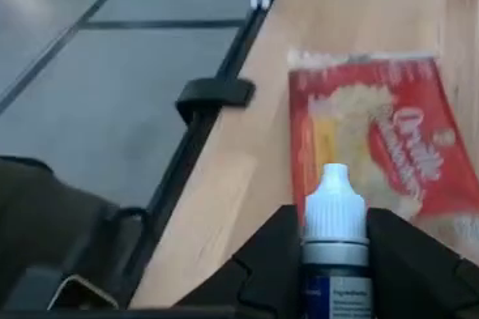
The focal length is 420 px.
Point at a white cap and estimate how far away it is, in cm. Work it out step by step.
Pixel: (334, 205)
Edges: (305, 202), (364, 203)
Apparent size = √((364 - 305)² + (203 - 202)²) = 59 px
Physical size ≈ 1.3 cm
Depth = focal length · physical size / apparent size = 420 · 1.3 / 59 = 9.3 cm
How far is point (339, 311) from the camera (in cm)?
8.4
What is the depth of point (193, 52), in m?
1.81
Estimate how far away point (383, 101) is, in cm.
27.6
